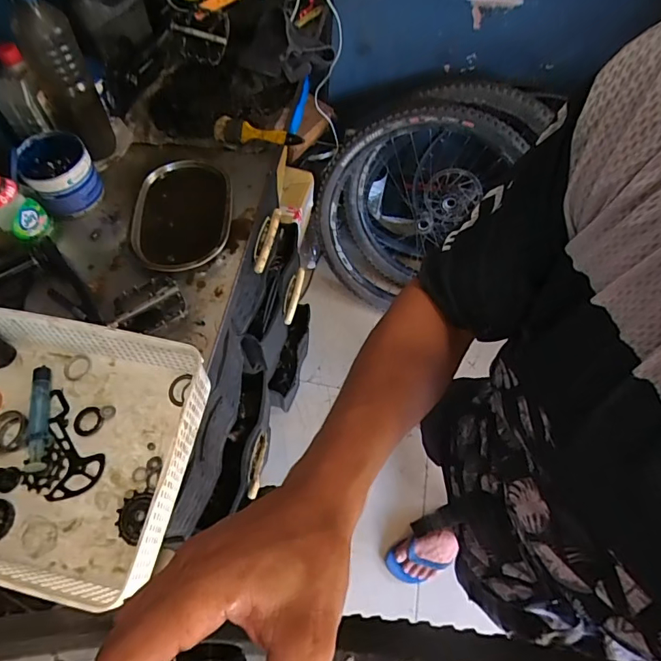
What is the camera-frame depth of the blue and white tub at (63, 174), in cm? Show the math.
Edges: (24, 140), (92, 208)
Real size across the line of sight ≈ 15.1 cm
Size in the image = √((92 - 24)² + (208 - 140)²) = 96 px
Focal length ≈ 440 px
Distance from the camera = focal length · real size / size in the image = 440 · 15.1 / 96 = 69.2 cm
